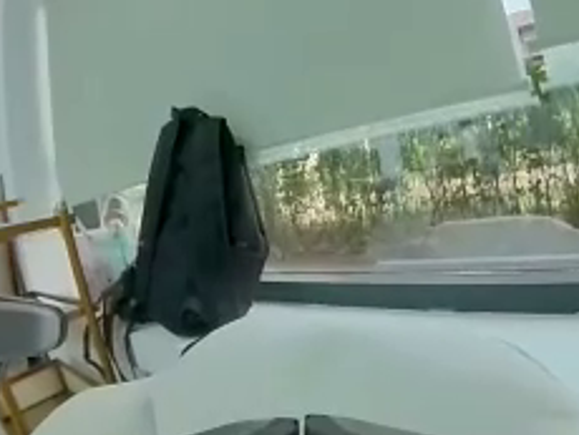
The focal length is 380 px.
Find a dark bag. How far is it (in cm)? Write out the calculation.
Location: (200, 247)
Endpoints: (173, 333), (231, 132)
Size in pixels = √((231 − 173)² + (333 − 132)²) = 209 px
Real size ≈ 42.8 cm
Depth = focal length × real size ÷ size in pixels = 380 × 42.8 ÷ 209 = 77.8 cm
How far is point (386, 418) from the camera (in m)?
0.299
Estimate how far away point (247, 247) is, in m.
0.758
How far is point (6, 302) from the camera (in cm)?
14.9
